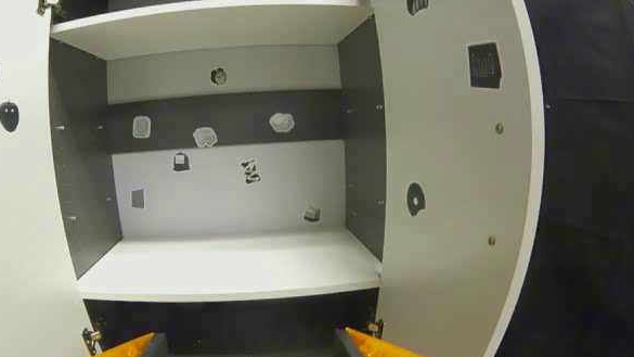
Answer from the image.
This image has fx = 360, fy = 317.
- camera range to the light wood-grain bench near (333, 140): No light wood-grain bench in view.
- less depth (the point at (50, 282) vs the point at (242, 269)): The point at (50, 282).
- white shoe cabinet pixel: (229, 266)
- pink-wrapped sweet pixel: Not in the image.
